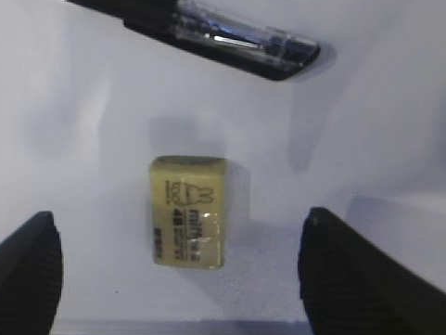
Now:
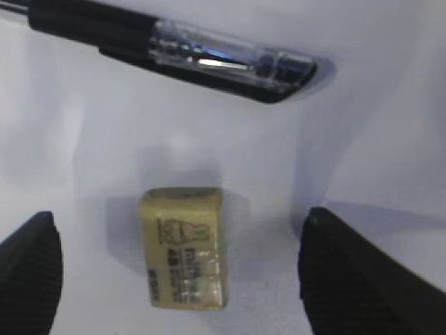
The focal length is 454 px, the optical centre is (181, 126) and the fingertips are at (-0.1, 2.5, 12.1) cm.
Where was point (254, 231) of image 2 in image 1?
[253, 200]
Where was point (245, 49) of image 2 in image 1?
[257, 30]
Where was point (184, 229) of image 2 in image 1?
[190, 191]
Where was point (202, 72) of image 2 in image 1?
[217, 48]
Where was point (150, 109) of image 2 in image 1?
[166, 81]
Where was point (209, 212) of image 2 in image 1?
[214, 177]
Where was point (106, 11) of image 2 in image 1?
out of view
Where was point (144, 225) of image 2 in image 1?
[153, 187]
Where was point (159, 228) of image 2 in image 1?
[167, 190]
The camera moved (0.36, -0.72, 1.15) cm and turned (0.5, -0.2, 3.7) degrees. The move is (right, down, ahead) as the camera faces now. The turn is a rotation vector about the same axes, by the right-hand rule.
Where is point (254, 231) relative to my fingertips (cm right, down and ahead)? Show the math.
In image 1: (253, 200)
Lens distortion: small
Corrected for the turn = (253, 200) rotated by (-0.5, 0.2, -3.7) degrees = (259, 199)
Shift in y = 199 - 231 = -32 px
Pixels from centre = 199 - 126 = 73 px
Depth = (focal length × move down - pixels from centre × move ahead) / shift = (454 × (-0.72) - 73 × 1.15) / (-32) = (-326.88 - 83.95) / (-32) = -410.83 / (-32) = 12.8 cm
Right of the camera = (x - centre x) × depth / focal length = (254 - 181) × 12.8 / 454 = 2.1 cm
Down from the camera = (y - centre y) × depth / focal length = (231 - 126) × 12.8 / 454 = 3.0 cm
From the fingertips = (right, down, depth) - fingertips = (2.1, 3.0, 12.8) - (-0.1, 2.5, 12.1) = (2.2, 0.5, 0.7) cm
If I closed now, would that point be between the fingertips? maybe
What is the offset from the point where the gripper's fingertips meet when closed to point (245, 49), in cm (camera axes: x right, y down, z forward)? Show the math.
In image 1: (257, 30)
Lens distortion: small
Corrected for the turn = (257, 30) rotated by (-0.5, 0.2, -3.7) degrees = (252, 29)
Shift in y = 29 - 49 = -20 px
Pixels from centre = 29 - 126 = -97 px
Depth = (focal length × move down - pixels from centre × move ahead) / shift = (454 × (-0.72) - (-97) × 1.15) / (-20) = (-326.88 - (-111.55)) / (-20) = -215.33 / (-20) = 10.8 cm
Right of the camera = (x - centre x) × depth / focal length = (245 - 181) × 10.8 / 454 = 1.5 cm
Down from the camera = (y - centre y) × depth / focal length = (49 - 126) × 10.8 / 454 = -1.8 cm
From the fingertips = (right, down, depth) - fingertips = (1.5, -1.8, 10.8) - (-0.1, 2.5, 12.1) = (1.6, -4.3, -1.3) cm
If I closed now, would that point be between the fingertips? no
